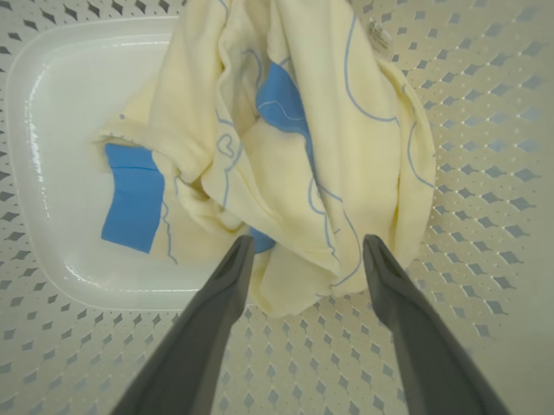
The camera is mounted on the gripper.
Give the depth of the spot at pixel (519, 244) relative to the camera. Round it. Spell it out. eleven centimetres
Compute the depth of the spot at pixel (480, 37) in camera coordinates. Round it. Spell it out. ten centimetres
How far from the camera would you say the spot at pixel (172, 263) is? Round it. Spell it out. twenty-one centimetres
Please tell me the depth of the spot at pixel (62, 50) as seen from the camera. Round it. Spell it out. eighteen centimetres
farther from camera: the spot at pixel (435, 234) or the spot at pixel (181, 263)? the spot at pixel (181, 263)
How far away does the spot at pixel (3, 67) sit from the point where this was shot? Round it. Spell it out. seventeen centimetres
